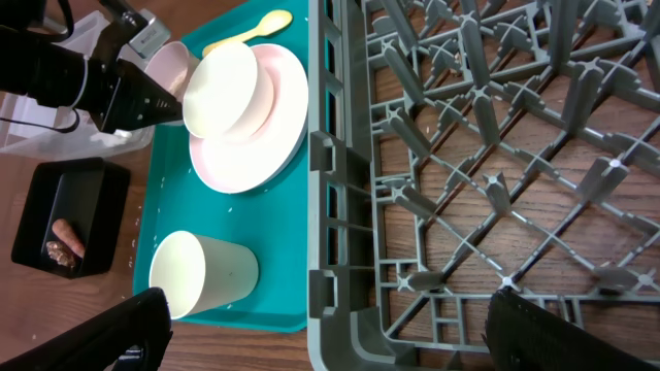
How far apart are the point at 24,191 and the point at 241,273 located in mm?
738

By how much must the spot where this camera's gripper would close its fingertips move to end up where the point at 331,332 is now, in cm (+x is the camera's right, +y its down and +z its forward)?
(0.3, 6.0, 11.9)

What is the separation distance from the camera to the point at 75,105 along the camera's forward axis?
0.337 metres

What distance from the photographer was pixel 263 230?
0.373 metres

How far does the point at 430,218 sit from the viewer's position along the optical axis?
27.6 cm

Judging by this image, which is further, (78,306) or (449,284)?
(78,306)

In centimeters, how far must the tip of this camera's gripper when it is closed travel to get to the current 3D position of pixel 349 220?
16.8

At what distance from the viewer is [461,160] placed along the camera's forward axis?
0.278 m

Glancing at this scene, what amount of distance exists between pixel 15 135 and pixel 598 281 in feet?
2.930

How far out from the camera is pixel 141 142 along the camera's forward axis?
0.536m

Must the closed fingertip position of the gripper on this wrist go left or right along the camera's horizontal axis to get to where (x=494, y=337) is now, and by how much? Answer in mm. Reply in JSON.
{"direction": "right", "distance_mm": 46}

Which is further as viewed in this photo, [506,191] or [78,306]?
[78,306]

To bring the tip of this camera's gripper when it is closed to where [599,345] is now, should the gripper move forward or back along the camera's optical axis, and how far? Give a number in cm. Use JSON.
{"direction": "back", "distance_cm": 3.2}

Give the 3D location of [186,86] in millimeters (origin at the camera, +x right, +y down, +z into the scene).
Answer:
(-188, -131, 444)

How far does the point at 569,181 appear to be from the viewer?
0.229m

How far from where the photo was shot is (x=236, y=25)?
0.482m

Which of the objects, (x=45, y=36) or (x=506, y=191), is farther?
(x=45, y=36)

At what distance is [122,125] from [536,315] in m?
0.407

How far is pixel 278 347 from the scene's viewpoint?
0.335 m

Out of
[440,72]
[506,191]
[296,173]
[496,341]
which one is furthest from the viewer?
[296,173]

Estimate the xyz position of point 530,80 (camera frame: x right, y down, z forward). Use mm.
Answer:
(151, -77, 246)

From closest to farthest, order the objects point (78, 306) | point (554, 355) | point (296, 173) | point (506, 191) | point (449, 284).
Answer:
1. point (554, 355)
2. point (506, 191)
3. point (449, 284)
4. point (296, 173)
5. point (78, 306)

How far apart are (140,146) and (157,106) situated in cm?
18.2

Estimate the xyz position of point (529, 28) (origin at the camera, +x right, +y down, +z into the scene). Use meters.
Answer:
(0.162, -0.125, 0.265)

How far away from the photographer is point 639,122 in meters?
0.225

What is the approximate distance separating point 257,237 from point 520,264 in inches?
10.10

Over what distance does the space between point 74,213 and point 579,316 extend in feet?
2.423
